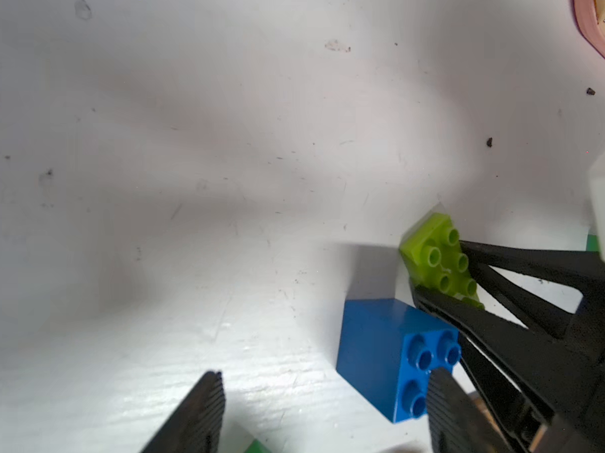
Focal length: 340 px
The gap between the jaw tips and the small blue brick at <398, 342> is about 4.4 cm.
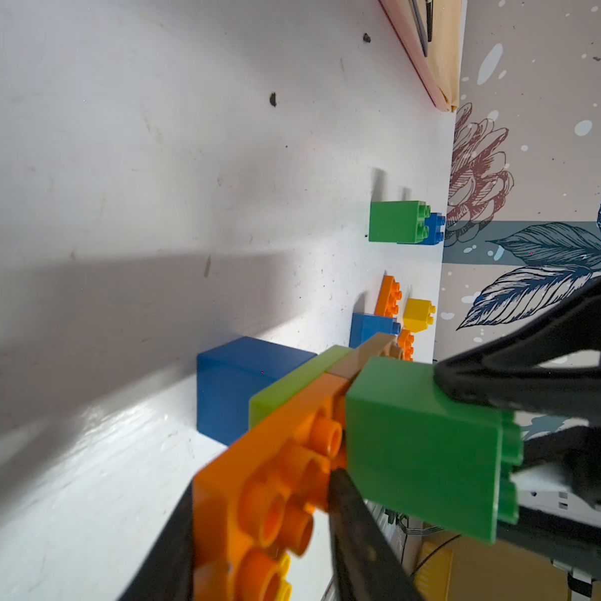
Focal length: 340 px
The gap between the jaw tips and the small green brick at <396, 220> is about 23.7 cm.
